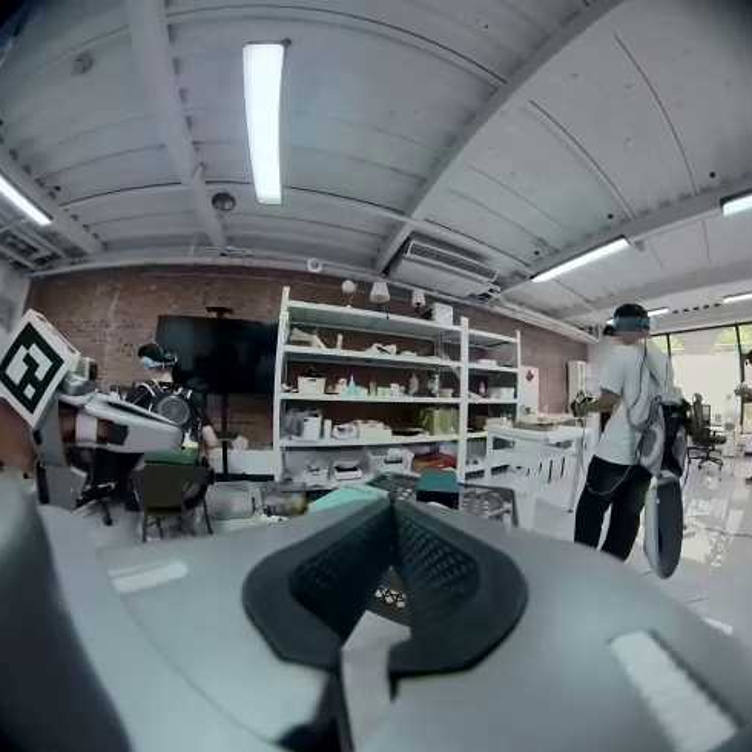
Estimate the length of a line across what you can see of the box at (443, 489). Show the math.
True size ≈ 16.0 cm
Edges: (416, 489), (461, 489)
Apparent size = 461 − 416 = 45 px
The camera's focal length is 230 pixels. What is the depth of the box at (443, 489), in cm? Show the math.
Distance = focal length × true size / apparent size = 230 × 16.0 / 45 = 81.8 cm
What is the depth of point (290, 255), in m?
2.38
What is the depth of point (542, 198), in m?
1.55
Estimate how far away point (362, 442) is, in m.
2.16
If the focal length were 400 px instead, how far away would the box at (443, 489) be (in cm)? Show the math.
Distance = focal length × true size / apparent size = 400 × 16.0 / 45 = 142.2 cm
